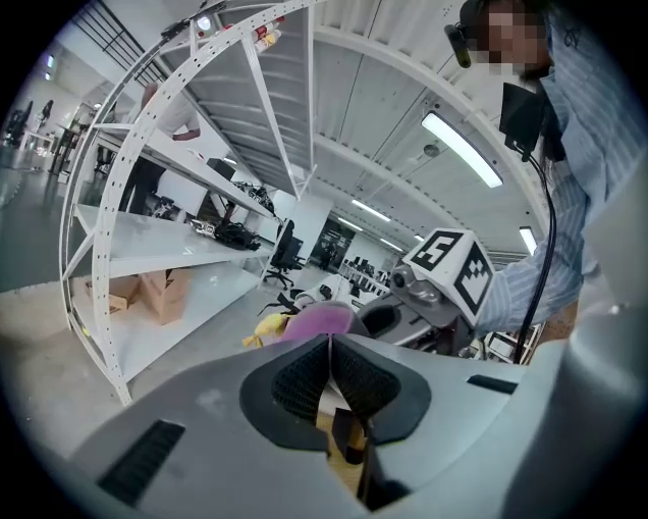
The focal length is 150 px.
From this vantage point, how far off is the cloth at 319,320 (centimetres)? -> 14.5
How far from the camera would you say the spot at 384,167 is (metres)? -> 2.624
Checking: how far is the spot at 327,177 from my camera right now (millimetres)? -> 4188
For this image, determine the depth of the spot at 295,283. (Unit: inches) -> 130.4
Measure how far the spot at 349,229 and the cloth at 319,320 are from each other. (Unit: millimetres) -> 5398
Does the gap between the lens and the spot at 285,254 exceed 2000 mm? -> Yes
